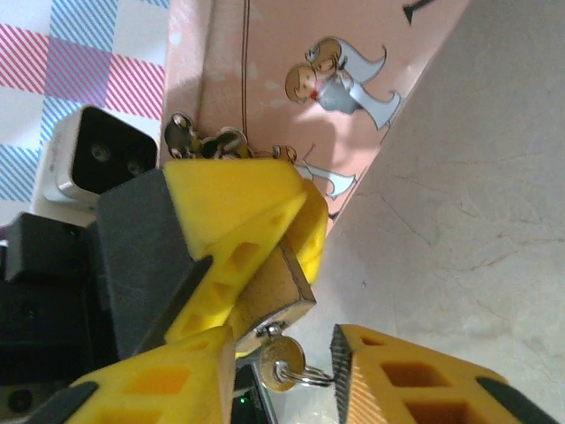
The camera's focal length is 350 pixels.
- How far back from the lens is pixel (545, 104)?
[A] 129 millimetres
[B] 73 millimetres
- [A]
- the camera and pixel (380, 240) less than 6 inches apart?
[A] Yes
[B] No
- [B]
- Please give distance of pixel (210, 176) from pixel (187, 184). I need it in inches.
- 0.3 inches
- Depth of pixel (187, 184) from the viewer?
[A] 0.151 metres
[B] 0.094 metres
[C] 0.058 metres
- [B]
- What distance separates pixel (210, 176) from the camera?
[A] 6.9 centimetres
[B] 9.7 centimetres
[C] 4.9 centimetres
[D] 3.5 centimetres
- [B]
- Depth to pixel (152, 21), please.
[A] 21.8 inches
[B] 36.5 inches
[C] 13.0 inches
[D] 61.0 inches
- [A]
